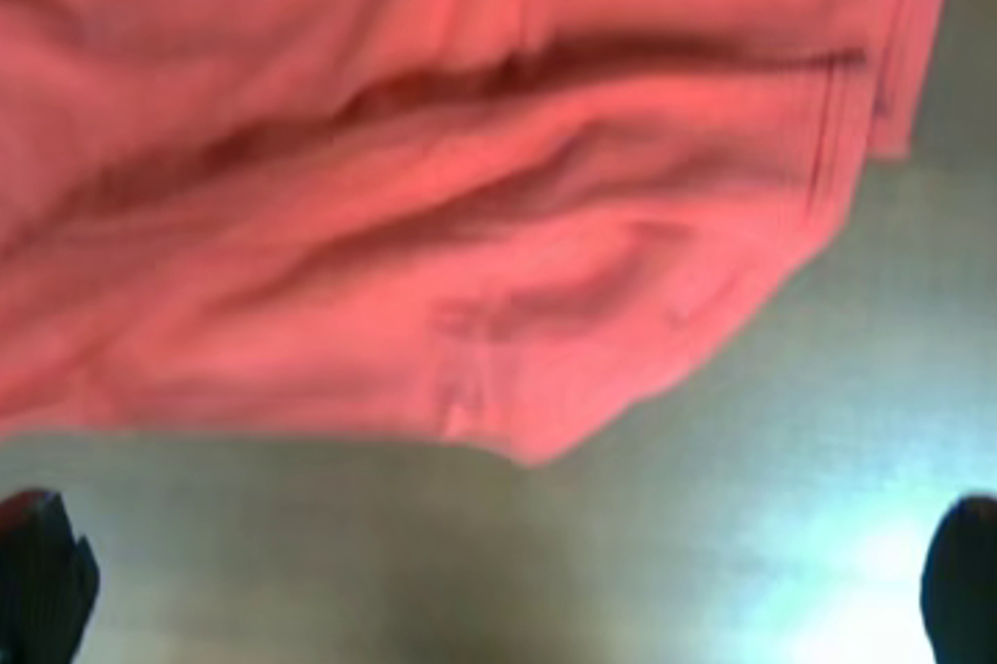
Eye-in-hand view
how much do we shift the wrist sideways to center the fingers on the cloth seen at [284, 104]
It comes to 95 mm to the left.
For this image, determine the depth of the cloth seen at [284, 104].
I'd estimate 384 mm.
